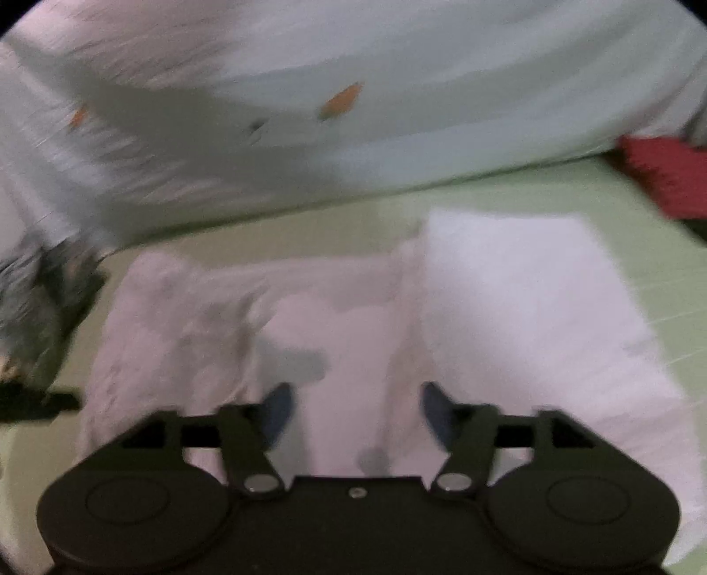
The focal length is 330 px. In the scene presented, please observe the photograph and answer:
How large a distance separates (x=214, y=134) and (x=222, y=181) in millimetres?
81

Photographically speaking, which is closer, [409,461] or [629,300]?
[409,461]

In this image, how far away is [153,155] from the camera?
1.305ft

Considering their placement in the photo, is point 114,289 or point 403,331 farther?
point 114,289

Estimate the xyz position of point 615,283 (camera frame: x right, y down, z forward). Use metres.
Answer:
(0.234, -0.020, 0.233)

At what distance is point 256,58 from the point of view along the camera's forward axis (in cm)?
30.4

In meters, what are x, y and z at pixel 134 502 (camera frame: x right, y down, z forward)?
(-0.041, 0.036, 0.041)

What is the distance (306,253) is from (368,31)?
0.949 feet

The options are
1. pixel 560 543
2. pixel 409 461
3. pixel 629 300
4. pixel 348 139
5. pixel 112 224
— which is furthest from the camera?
pixel 112 224

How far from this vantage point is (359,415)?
0.729ft

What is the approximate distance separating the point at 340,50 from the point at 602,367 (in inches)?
16.59

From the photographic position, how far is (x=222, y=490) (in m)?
0.050

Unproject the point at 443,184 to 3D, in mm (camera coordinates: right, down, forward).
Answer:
(125, -181, 458)

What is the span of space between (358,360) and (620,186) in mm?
510

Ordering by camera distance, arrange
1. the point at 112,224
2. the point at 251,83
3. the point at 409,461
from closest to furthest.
the point at 409,461
the point at 251,83
the point at 112,224

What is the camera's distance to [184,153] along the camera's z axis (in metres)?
0.402

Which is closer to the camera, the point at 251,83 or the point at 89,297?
the point at 251,83

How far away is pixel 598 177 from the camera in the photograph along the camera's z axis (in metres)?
0.414

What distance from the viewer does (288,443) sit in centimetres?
21.4

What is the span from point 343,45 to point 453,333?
347 millimetres

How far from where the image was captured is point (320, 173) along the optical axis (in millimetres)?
442

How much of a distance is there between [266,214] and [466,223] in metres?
0.328

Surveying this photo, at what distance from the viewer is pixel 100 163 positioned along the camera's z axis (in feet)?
1.283
